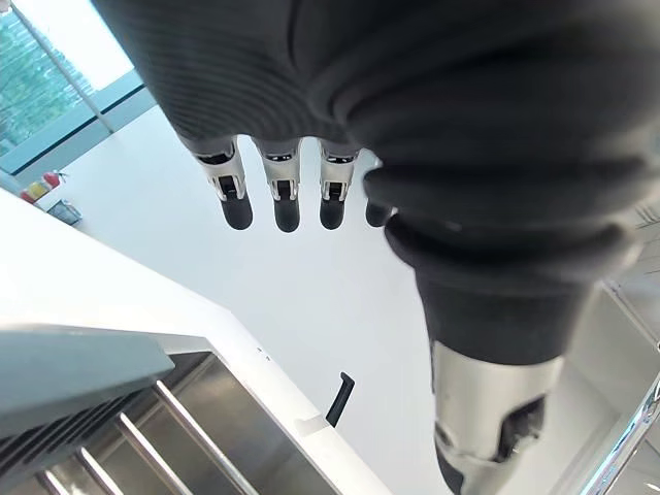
Question: Give the depth of the spot at pixel (84,422) relative to the camera.
Answer: 13.9cm.

Question: How far does the camera sit from the spot at pixel (559,347)?
Answer: 6.9cm.

Question: The spot at pixel (125,469) is how far from the spot at pixel (102,423)?
Answer: 3.2cm.

Question: What's the distance to the spot at pixel (102,423) from the camera position?
Answer: 15.8cm.

Question: In this picture, how far from the camera is the spot at pixel (331,180)?
Answer: 18.0cm.

Question: How far away does the spot at pixel (404,252) sit from the point where this was shot?
Answer: 7.0cm.

Question: What distance separates the spot at pixel (186,39) from the camera?
Answer: 6.3cm.

